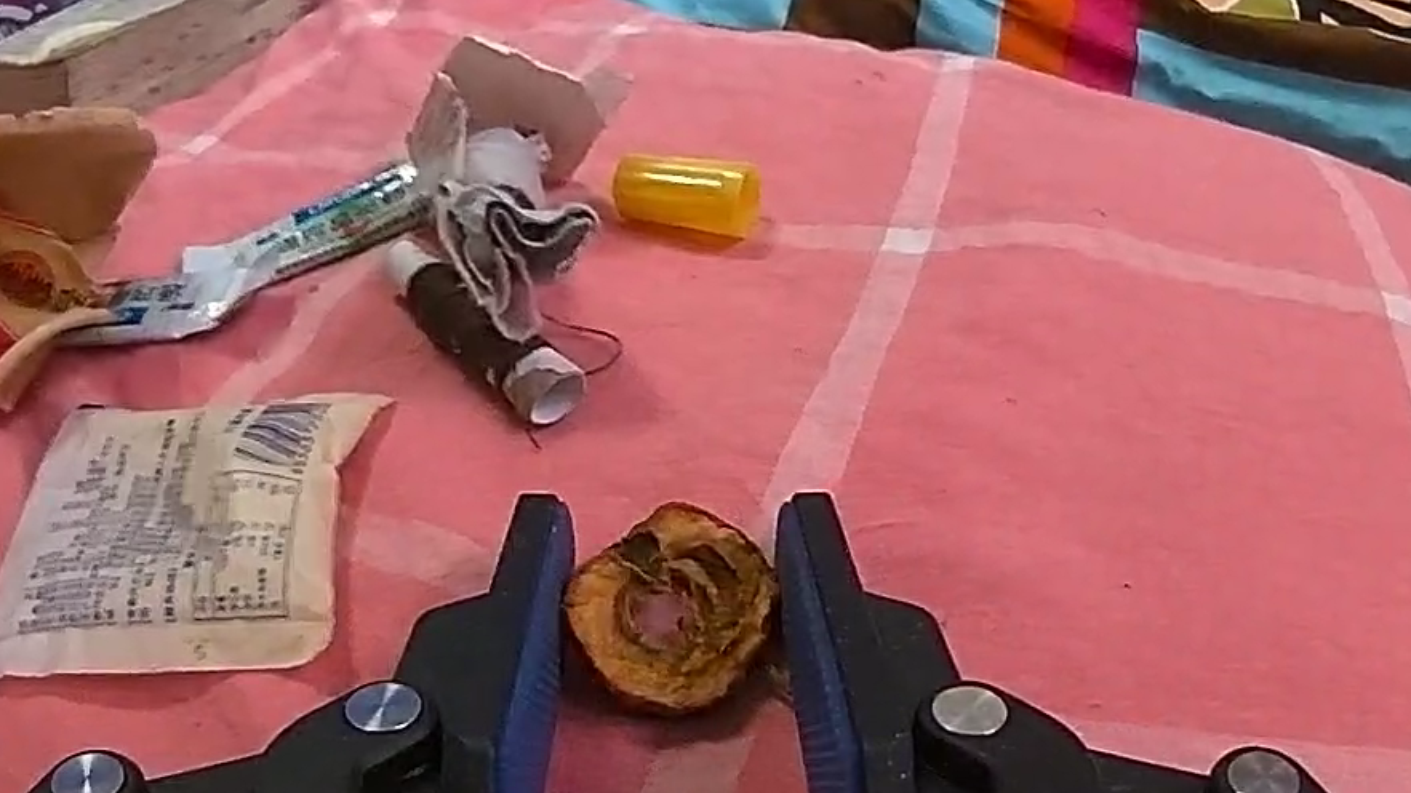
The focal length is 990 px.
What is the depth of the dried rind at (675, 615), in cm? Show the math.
Physical size: about 2.5 cm
Opposite edges: (590, 677), (764, 552)
Size in pixels = sqrt((764 - 590)^2 + (677 - 552)^2) = 214 px
Distance = focal length * physical size / size in pixels = 990 * 2.5 / 214 = 11.6 cm
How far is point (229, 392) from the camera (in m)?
0.171
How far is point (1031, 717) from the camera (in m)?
0.072
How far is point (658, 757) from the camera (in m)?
0.102
